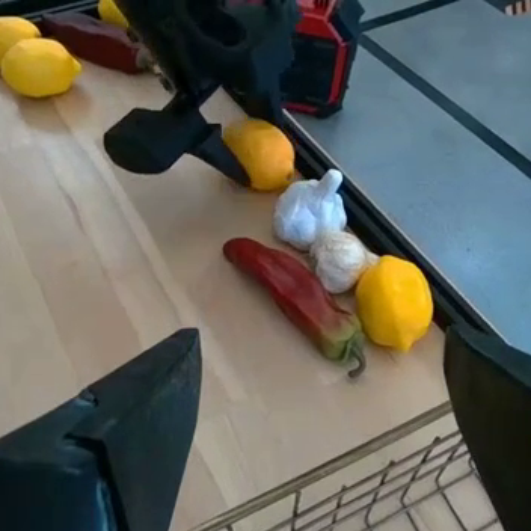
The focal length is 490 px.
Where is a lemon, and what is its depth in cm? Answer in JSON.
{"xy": [38, 65], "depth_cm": 47.0}
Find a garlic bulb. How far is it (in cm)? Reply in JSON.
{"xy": [343, 257], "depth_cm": 36.0}
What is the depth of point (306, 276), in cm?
36.0
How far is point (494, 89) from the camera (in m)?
2.00
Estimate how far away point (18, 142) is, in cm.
46.0
